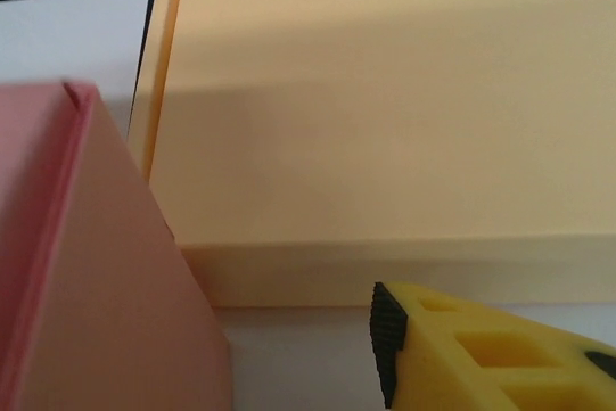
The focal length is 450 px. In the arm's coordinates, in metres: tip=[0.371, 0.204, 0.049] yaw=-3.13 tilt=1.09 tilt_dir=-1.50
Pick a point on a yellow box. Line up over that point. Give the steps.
Yellow box: at (380, 126)
Where the gripper would land: (281, 347)
Error right in the image ≈ 0.030 m
Error up in the image ≈ 0.042 m
Image right, in the arm's axes = (cos(yaw), sin(yaw)) = (cos(-3.13), sin(-3.13)) = (-1.000, -0.012)
Image up, in the arm's axes = (-sin(yaw), cos(yaw)) = (0.012, -1.000)
Move = error right × image right + error up × image up = 0.030 × (-1.000, -0.012) + 0.042 × (0.012, -1.000) = (-0.029, -0.042) m
Goal = tip + move = (0.371, 0.204) + (-0.029, -0.042) = (0.342, 0.162) m
Distance to move = √((-0.029)² + (-0.042)²) = 0.051 m
Already lined up (within 0.02 m)? 0.051 ≥ 0.02, so no
